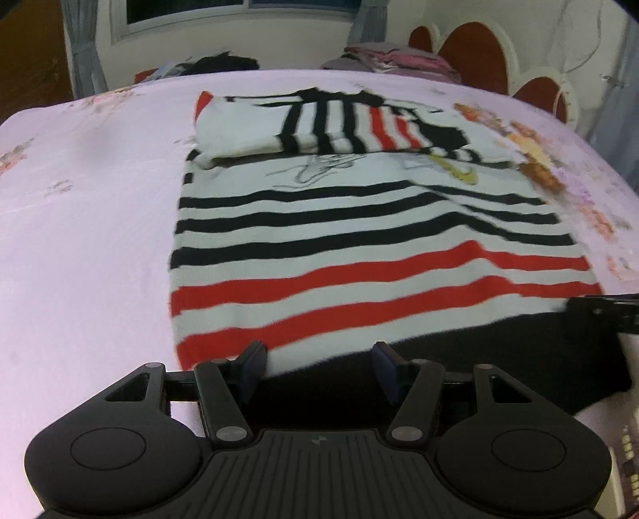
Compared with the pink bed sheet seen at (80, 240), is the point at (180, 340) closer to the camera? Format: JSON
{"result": true}
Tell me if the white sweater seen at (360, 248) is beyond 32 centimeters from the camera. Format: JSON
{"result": false}
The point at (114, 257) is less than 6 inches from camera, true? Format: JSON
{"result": false}
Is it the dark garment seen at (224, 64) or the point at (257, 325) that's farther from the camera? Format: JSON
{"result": "dark garment seen at (224, 64)"}
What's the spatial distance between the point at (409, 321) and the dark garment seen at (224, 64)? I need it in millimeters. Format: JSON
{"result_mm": 1443}
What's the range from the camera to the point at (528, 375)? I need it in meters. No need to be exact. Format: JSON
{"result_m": 0.16}
